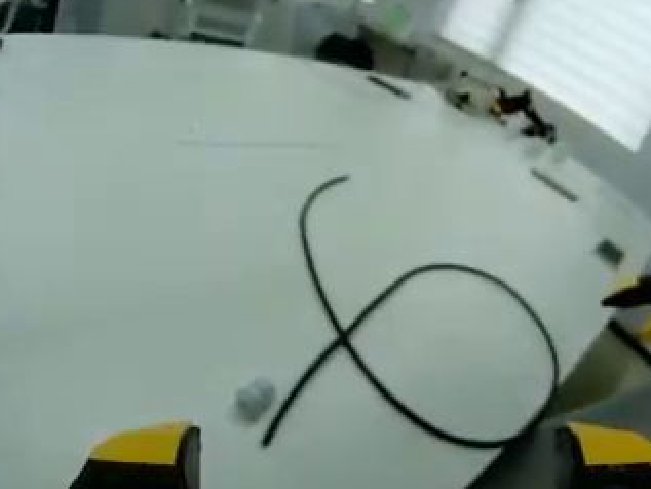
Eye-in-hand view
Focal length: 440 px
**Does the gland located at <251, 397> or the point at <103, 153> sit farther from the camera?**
I think the point at <103, 153>.

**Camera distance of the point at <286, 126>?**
It's roughly 81.3 cm from the lens.

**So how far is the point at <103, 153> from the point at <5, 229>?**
approx 20.1 cm

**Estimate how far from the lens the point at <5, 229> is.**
About 35.6 cm.

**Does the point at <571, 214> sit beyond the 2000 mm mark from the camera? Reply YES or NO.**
NO

